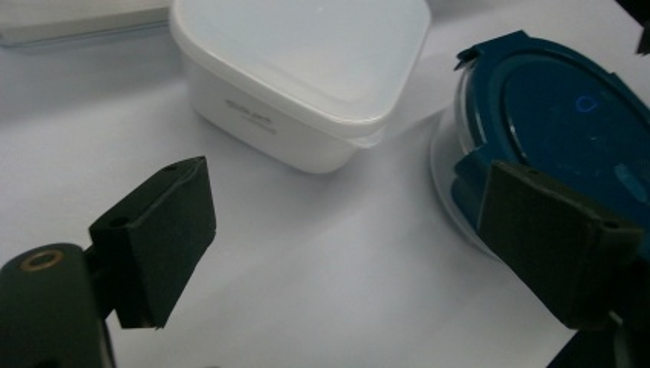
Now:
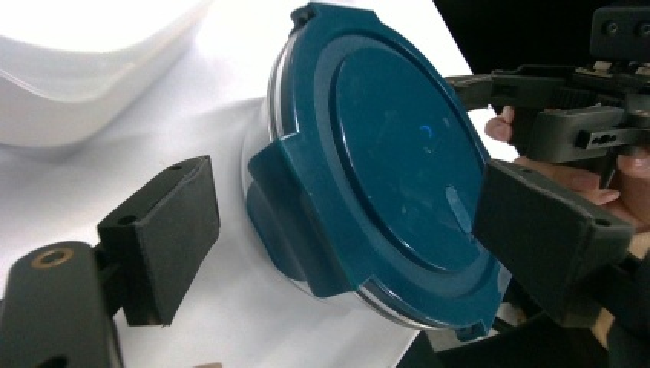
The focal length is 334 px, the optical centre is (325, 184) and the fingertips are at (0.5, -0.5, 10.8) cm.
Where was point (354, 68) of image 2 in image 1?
[517, 80]
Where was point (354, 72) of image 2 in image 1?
[517, 84]
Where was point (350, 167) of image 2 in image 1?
[522, 157]
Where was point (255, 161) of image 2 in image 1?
[460, 166]
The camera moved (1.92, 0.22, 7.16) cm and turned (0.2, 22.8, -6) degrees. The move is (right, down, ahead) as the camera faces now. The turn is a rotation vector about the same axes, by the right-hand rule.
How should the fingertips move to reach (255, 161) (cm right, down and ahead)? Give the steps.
Same point in image 1: (460, 166)
Lens distortion: small
With the camera's turn undone = (460, 166) rotated by (-0.2, -22.8, 6) degrees = (322, 175)
Parallax in x = 322 - 255 = 67 px
Pixels from centre = 322 - 325 = -3 px
Depth = (focal length * move right - pixels from centre * move ahead) / parallax = (334 * 1.92 - (-3) * 7.16) / 67 = (641.28 - (-21.48)) / 67 = 662.76 / 67 = 9.9 cm
Right of the camera = (x - centre x) * depth / focal length = (255 - 325) * 9.9 / 334 = -2.1 cm
Down from the camera = (y - centre y) * depth / focal length = (161 - 184) * 9.9 / 334 = -0.7 cm
From the fingertips = (right, down, depth) - fingertips = (-2.1, -0.7, 9.9) - (0.5, -0.5, 10.8) = (-2.6, -0.2, -0.9) cm
Between the fingers? maybe
